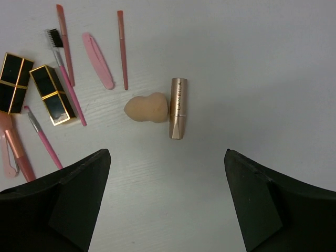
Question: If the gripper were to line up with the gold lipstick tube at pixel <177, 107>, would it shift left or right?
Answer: From what I can see, right.

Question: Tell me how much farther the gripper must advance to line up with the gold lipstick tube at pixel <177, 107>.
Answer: 110 millimetres from the fingertips.

